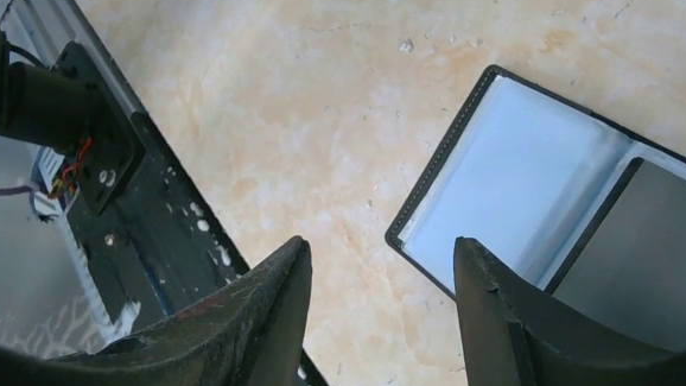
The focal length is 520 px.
Q: Would the gripper fingertips undershoot the card holder at (535, 166) given a forward move of 6.3 in? Reply YES or NO.
A: NO
Q: From the gripper's fingertips, is the grey credit card at (668, 250) at most 11 in away in a straight line? Reply YES or NO.
A: YES
Q: Left or right: which lateral move takes the gripper toward the card holder at (535, 166)?
A: right
Q: Determine whether the grey credit card at (668, 250) is down or up from the card holder at (535, 166) in the image.
A: down
